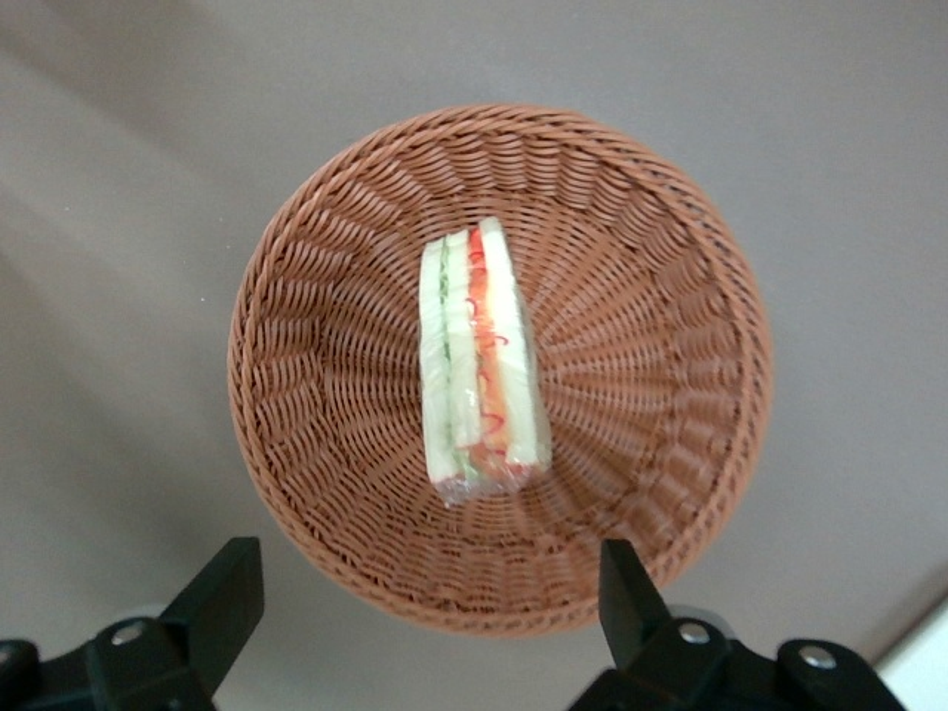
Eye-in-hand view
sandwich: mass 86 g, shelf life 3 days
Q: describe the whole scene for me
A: A round brown wicker basket sits on a plain grey surface with a clear-wrapped sandwich lying in it. Two black gripper fingers come in from the bottom corners of the frame.
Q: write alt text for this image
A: A plastic-wrapped sandwich in a round wicker basket, seen from above between two black gripper fingers.
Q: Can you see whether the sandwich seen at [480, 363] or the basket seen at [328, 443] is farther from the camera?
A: The basket
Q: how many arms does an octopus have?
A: An octopus has eight arms.
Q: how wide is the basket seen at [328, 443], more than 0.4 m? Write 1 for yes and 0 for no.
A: 0
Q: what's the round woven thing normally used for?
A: It's normally used for holding or serving things like bread, fruit or snacks.
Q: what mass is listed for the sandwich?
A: 86 g
